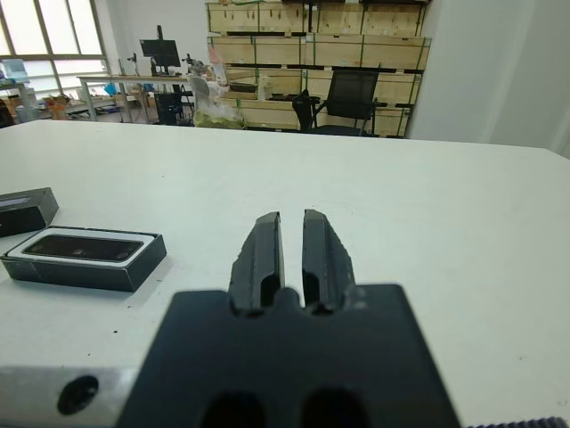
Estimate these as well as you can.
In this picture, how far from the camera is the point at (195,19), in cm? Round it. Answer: 310 cm
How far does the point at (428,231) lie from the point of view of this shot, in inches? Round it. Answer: 11 in
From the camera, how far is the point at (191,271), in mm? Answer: 215 mm
